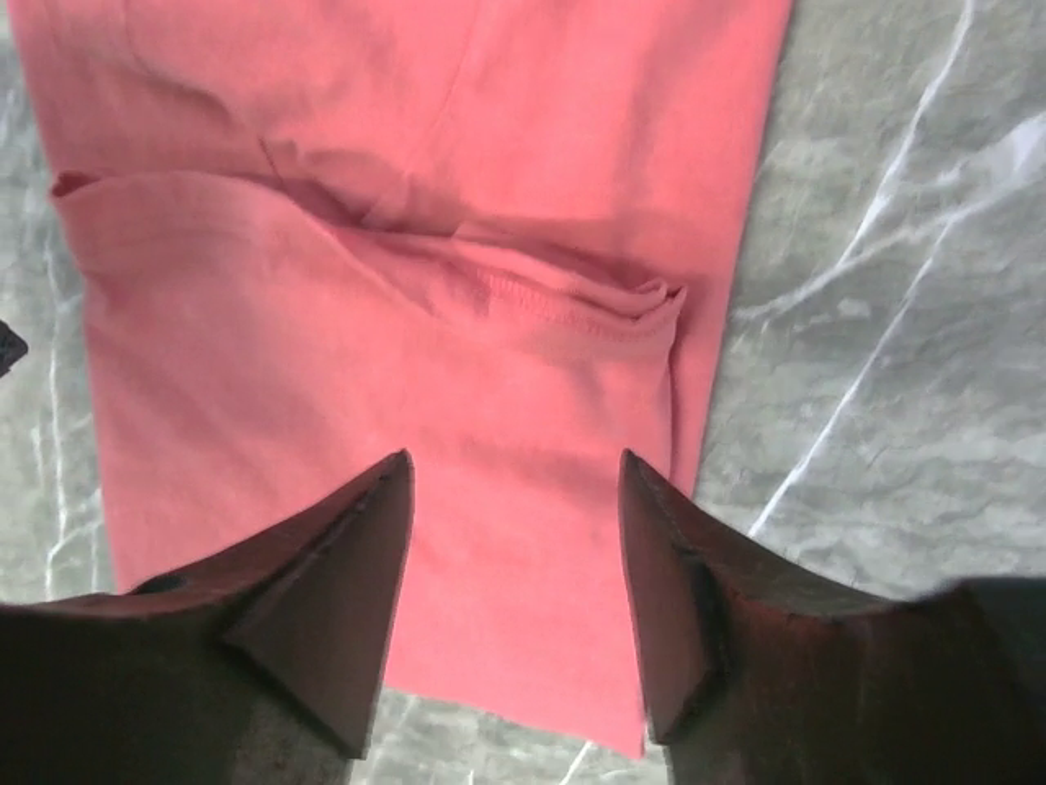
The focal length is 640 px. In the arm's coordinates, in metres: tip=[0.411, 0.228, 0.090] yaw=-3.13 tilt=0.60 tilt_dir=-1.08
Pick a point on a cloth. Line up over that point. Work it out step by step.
Cloth: at (368, 229)
Spot straight below the gripper: (576, 386)
Offset right in the image ≈ -0.070 m
Offset up in the image ≈ 0.046 m
Image right, in the arm's axes = (cos(yaw), sin(yaw)) = (cos(-3.13), sin(-3.13)) = (-1.000, -0.012)
Image up, in the arm's axes = (-sin(yaw), cos(yaw)) = (0.012, -1.000)
Move = offset right × image right + offset up × image up = -0.070 × (-1.000, -0.012) + 0.046 × (0.012, -1.000) = (0.071, -0.045) m
New position = tip + move = (0.411, 0.228) + (0.071, -0.045) = (0.482, 0.183) m
Length of the move = √(0.071² + (-0.045)²) = 0.084 m
Lined up to begin with (within 0.02 m)? 0.084 ≥ 0.02, so no
